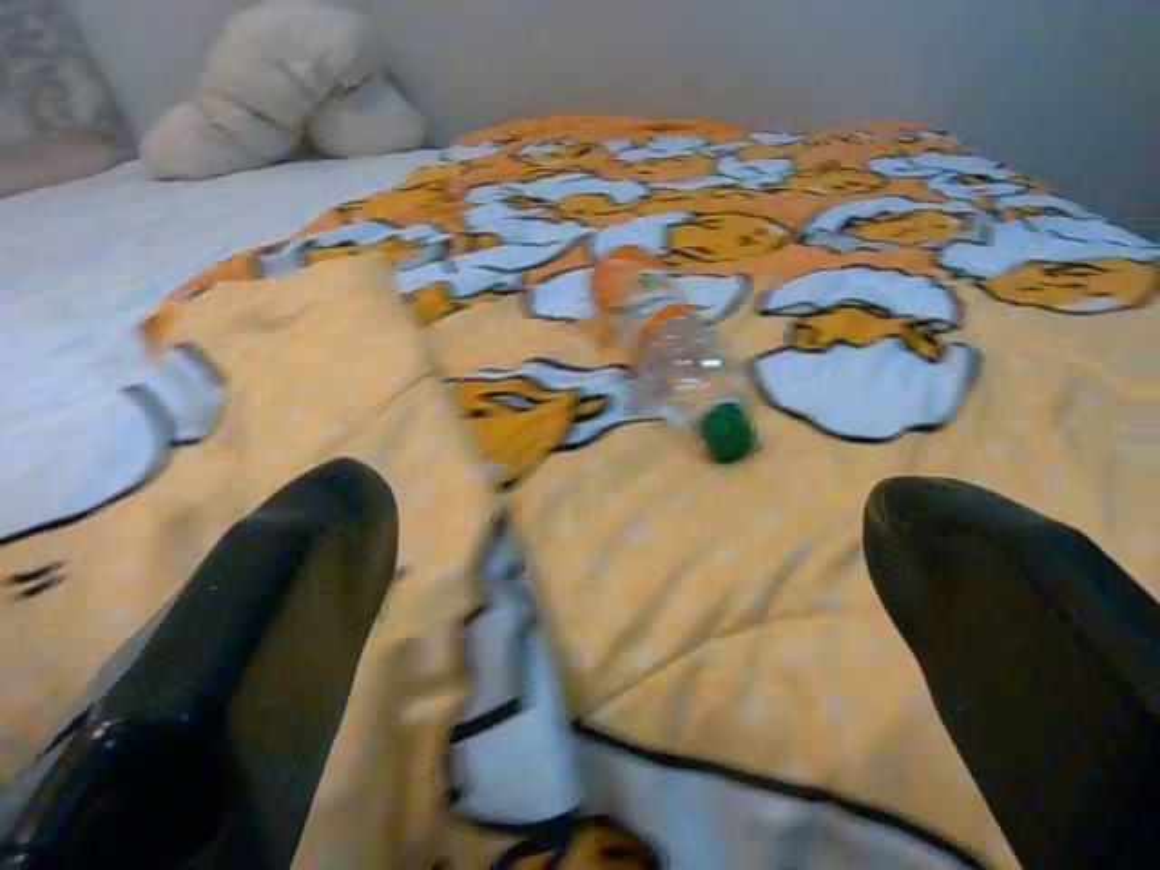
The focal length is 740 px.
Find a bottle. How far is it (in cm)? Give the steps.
Location: (686, 385)
Endpoints: (638, 380), (710, 333)
Apparent size = sqrt((710 - 638)^2 + (380 - 333)^2) = 86 px
True size: about 5.0 cm
Depth = focal length * true size / apparent size = 740 * 5.0 / 86 = 43.0 cm
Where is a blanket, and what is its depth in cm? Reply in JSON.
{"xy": [638, 660], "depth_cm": 28.1}
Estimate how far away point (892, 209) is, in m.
0.733
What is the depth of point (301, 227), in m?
0.894
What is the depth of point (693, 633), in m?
0.287
